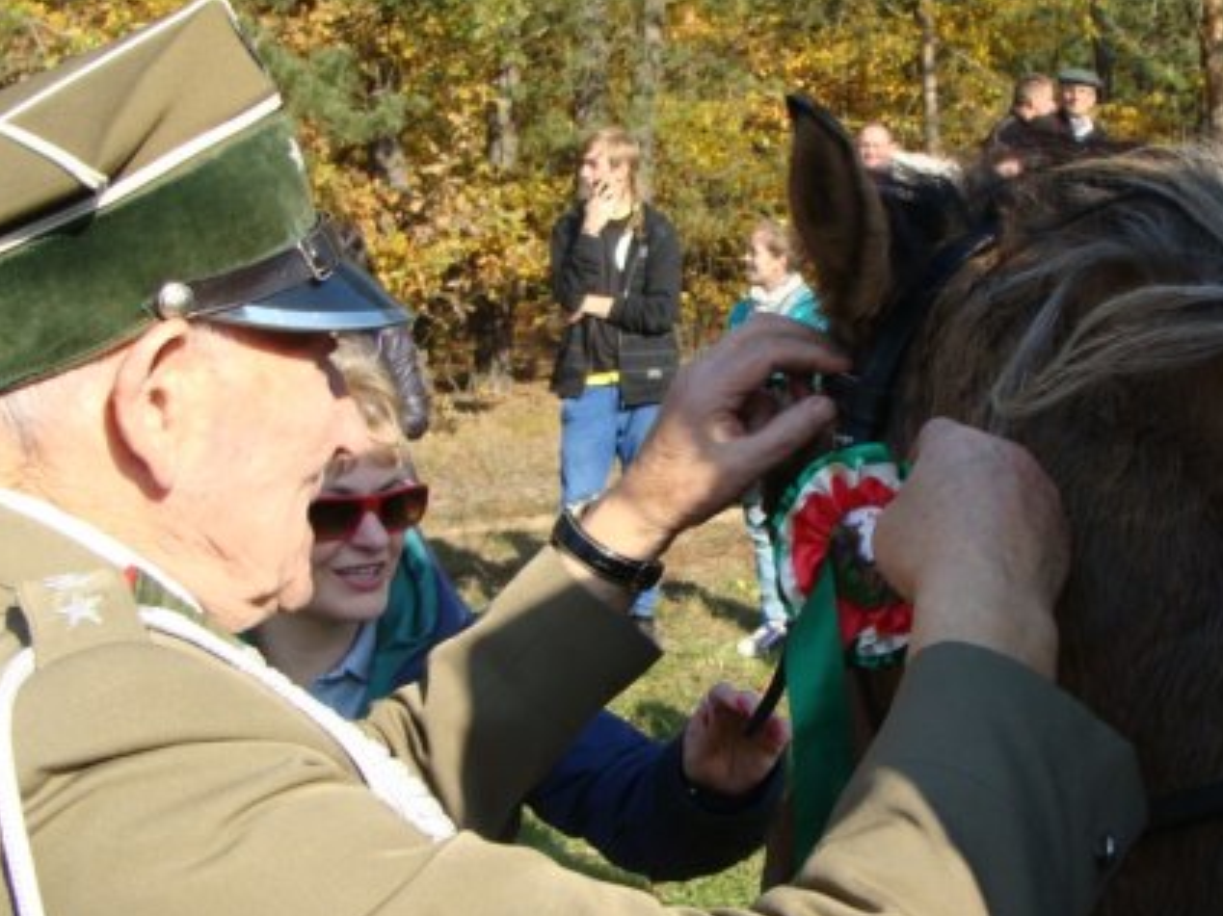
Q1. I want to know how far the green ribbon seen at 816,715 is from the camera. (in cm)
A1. 156.7 cm

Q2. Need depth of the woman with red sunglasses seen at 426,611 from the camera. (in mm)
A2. 2270 mm

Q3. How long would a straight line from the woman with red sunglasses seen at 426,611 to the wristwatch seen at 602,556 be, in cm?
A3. 58.1 cm

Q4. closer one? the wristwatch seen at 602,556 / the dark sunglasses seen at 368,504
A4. The wristwatch

